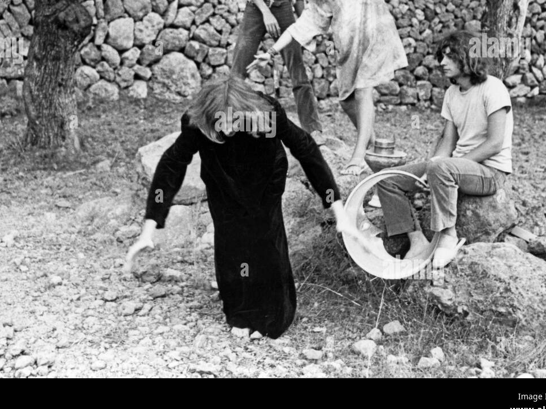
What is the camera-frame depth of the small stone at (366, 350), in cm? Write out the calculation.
Opposite edges: (351, 348), (377, 348)
Physical size across the line of sight: about 14.8 cm
Apparent size = 377 - 351 = 26 px
Focal length: about 760 px
Distance from the camera = focal length * physical size / apparent size = 760 * 14.8 / 26 = 432.6 cm
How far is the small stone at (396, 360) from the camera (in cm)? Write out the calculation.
Opposite edges: (385, 359), (409, 360)
Physical size across the line of sight: about 13.6 cm
Apparent size = sqrt((409 - 385)^2 + (360 - 359)^2) = 24 px
Distance from the camera = focal length * physical size / apparent size = 760 * 13.6 / 24 = 430.7 cm
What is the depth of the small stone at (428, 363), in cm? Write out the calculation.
Opposite edges: (416, 364), (440, 364)
Physical size across the line of sight: about 13.4 cm
Apparent size = 440 - 416 = 24 px
Distance from the camera = focal length * physical size / apparent size = 760 * 13.4 / 24 = 424.3 cm
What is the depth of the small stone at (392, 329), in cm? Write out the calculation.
Opposite edges: (382, 332), (403, 325)
Physical size across the line of sight: about 13.2 cm
Apparent size = sqrt((403 - 382)^2 + (332 - 325)^2) = 22 px
Distance from the camera = focal length * physical size / apparent size = 760 * 13.2 / 22 = 456.0 cm
